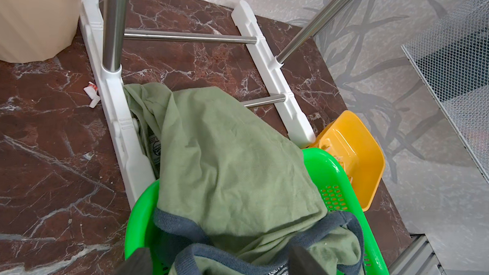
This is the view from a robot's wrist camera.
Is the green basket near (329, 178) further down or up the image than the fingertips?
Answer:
up
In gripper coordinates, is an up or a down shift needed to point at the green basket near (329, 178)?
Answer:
down
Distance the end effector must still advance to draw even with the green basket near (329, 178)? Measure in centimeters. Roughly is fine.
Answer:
26
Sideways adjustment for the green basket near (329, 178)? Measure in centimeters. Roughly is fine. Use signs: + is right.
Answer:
20
